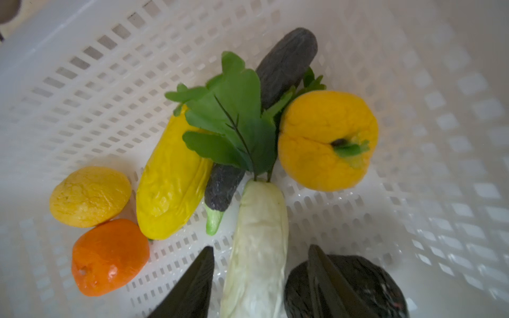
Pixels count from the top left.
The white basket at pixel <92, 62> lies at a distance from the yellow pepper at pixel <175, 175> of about 74 millimeters.
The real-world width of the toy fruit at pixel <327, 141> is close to 54 millimeters.
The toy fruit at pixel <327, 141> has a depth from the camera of 98 millimeters.
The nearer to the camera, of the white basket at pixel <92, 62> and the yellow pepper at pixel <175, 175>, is the white basket.
